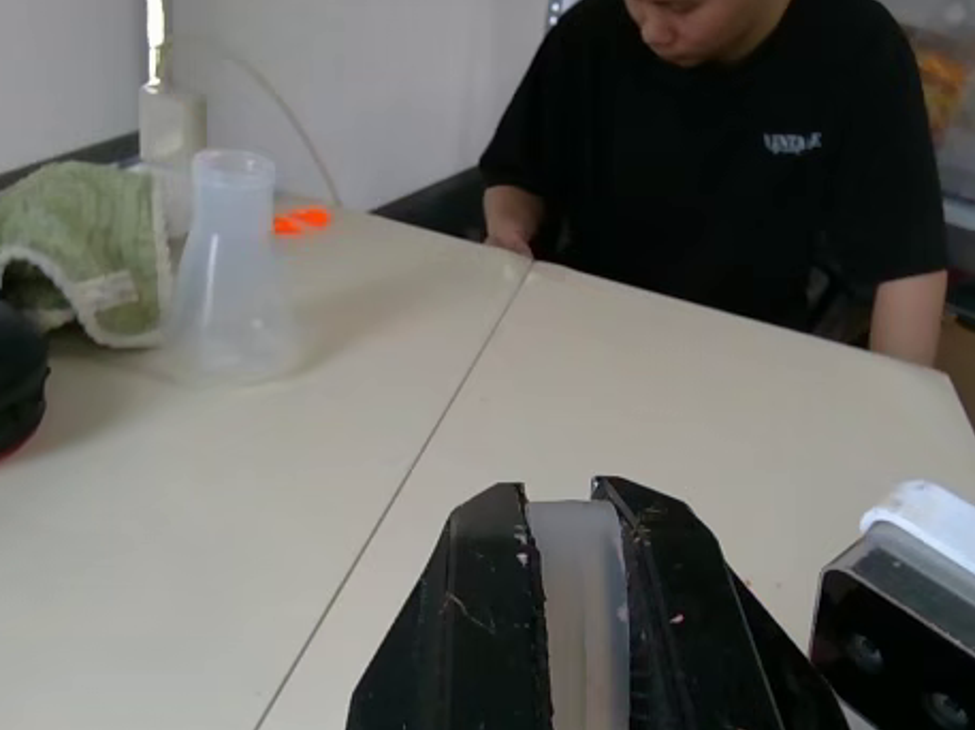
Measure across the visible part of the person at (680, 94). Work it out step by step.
True size ≈ 48.4 cm
Endpoints: (535, 55), (934, 164)
Size in the image = √((934 - 535)² + (164 - 55)²) = 414 px
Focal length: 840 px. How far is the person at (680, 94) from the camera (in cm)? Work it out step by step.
Distance from the camera = focal length × true size / size in the image = 840 × 48.4 / 414 = 98.2 cm
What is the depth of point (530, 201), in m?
1.12
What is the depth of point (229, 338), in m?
0.53
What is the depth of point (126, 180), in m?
0.59
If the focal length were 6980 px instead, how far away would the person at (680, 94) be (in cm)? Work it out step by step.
Distance from the camera = focal length × true size / size in the image = 6980 × 48.4 / 414 = 816.0 cm
